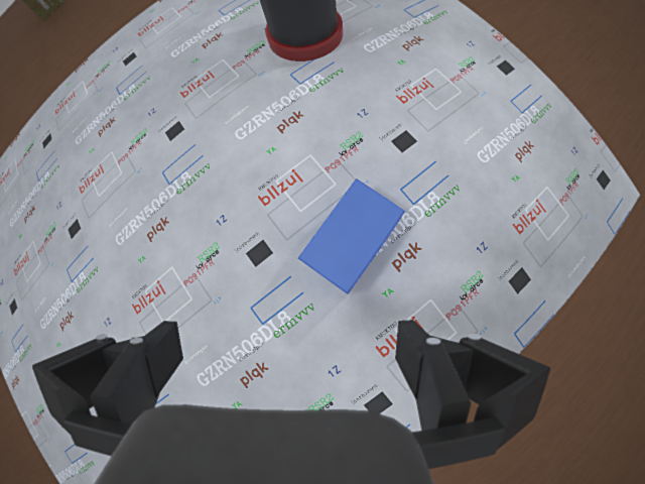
To center the block on the tool axis, the gripper moves 0.042 m to the right and 0.021 m up.
For the jaws to point directly at point (x=275, y=59), the camera frame direction is up.
Of the two candidates, point (x=433, y=238) and point (x=297, y=67), the one nearest the TCP is point (x=433, y=238).
The approach depth from the fingertips to the block is about 0.130 m.
From where the picture was taken, point (x=275, y=59) is about 0.335 m away.
The side offset from the fingertips to point (x=275, y=59) works out to 0.029 m to the left.
